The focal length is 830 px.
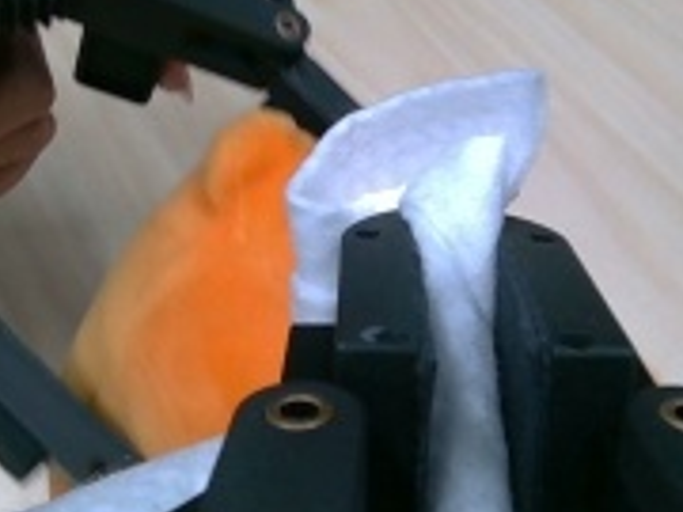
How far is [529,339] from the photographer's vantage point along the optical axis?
79 millimetres

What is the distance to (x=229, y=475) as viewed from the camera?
61mm

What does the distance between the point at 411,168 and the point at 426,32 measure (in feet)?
0.702

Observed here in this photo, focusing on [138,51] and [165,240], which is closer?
[165,240]

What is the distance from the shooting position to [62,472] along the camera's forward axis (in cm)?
12.4

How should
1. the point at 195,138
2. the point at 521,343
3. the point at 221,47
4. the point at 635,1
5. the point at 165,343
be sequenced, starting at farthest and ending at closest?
1. the point at 635,1
2. the point at 195,138
3. the point at 221,47
4. the point at 165,343
5. the point at 521,343

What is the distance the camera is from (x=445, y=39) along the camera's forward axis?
1.043ft

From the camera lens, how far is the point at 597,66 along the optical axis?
1.020ft

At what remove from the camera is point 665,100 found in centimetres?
30.0

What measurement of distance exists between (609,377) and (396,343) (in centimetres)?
1.9

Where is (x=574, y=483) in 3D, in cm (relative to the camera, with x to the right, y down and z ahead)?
(2.1, 2.1, 7.6)

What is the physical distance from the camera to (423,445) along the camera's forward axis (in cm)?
7.8

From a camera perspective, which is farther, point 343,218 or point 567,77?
point 567,77

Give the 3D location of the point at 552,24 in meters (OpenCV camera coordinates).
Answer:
(0.084, -0.093, 0.324)

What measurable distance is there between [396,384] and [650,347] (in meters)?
0.189

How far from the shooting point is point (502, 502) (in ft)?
0.271

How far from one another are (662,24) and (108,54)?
237 millimetres

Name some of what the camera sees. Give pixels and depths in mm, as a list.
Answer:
- white wipe (442, 202): 109 mm
